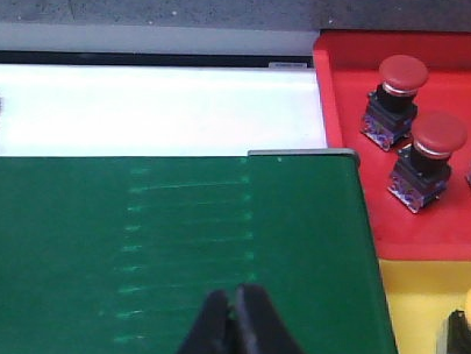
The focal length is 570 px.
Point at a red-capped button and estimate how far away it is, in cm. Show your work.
Position in the image: (404, 72)
Edge pixels: (380, 73), (427, 73)
Size in pixels = 427 − 380 = 47 px
Actual size ≈ 3.5 cm
Distance = focal length × actual size ÷ size in pixels = 570 × 3.5 ÷ 47 = 42.4 cm
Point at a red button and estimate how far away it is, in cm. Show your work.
Position in the image: (440, 134)
Edge pixels: (412, 135), (466, 135)
Size in pixels = 466 − 412 = 54 px
Actual size ≈ 3.7 cm
Distance = focal length × actual size ÷ size in pixels = 570 × 3.7 ÷ 54 = 39.1 cm
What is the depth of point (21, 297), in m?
0.328
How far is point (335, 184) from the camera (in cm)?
38.5
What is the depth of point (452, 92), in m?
0.540
